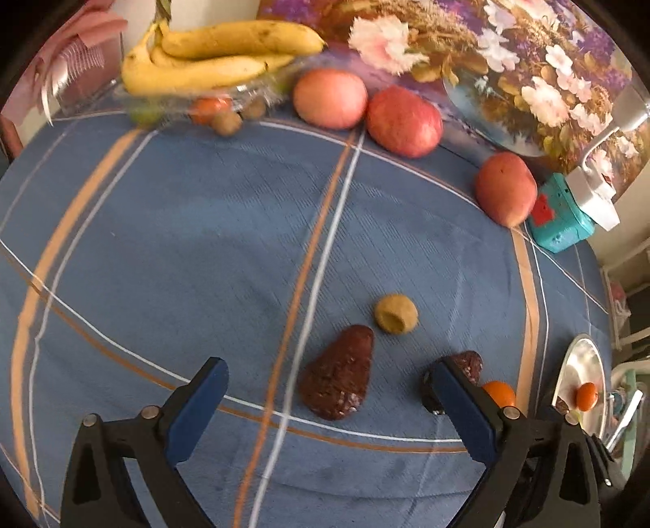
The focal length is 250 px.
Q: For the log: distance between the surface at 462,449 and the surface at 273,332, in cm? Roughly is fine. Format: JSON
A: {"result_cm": 15}
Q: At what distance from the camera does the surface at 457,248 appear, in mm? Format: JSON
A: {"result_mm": 180}
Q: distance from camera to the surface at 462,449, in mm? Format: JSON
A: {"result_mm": 129}
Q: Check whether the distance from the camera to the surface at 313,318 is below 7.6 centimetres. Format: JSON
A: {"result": false}
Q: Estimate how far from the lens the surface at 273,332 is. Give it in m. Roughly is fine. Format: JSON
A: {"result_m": 0.13}
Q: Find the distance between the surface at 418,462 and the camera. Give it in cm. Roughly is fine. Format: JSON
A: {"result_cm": 12}
